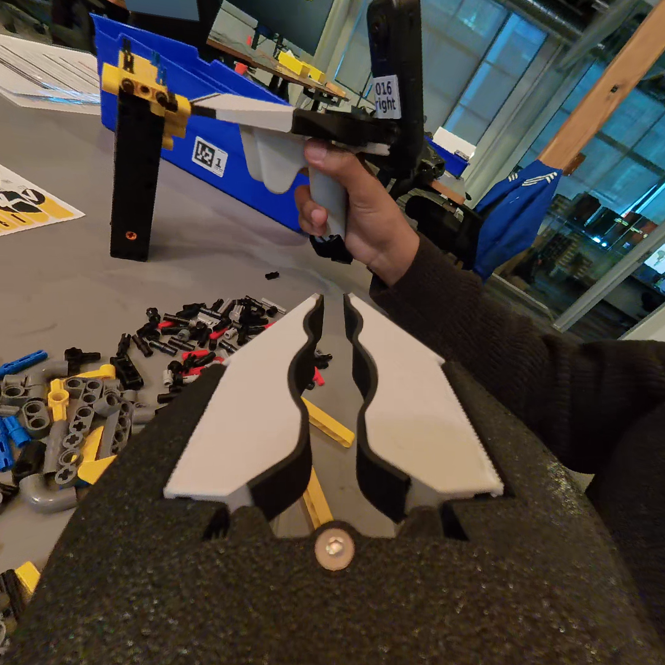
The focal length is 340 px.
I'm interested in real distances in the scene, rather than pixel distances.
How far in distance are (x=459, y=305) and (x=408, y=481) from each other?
310 millimetres

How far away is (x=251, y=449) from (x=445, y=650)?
0.05 metres

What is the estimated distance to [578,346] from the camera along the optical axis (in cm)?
35.5

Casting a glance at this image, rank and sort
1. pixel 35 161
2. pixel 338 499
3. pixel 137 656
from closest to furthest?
pixel 137 656
pixel 338 499
pixel 35 161

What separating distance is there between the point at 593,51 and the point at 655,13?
3493mm

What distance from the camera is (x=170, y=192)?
1.213 ft

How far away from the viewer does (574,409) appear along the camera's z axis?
0.32 m

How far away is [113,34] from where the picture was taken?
0.38m

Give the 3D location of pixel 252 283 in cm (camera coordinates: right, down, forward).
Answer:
(-7.2, -4.5, 31.3)

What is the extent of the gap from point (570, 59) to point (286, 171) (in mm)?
6350

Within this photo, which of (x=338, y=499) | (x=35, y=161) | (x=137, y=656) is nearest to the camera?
(x=137, y=656)

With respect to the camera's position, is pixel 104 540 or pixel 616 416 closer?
pixel 104 540

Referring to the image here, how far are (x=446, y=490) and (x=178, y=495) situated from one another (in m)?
0.05

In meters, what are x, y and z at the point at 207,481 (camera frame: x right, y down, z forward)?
(-0.024, 0.029, 0.066)

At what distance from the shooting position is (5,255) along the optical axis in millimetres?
213

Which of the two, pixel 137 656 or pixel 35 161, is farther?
pixel 35 161

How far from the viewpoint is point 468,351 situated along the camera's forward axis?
1.143 ft

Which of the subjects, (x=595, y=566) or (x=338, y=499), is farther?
(x=338, y=499)

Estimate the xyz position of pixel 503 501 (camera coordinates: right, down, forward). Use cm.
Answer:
(3.2, 3.1, 6.2)

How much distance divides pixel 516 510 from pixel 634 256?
411.2cm

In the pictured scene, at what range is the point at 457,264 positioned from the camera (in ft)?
8.01

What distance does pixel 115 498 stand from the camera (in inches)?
2.48

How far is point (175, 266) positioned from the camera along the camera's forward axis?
281 millimetres
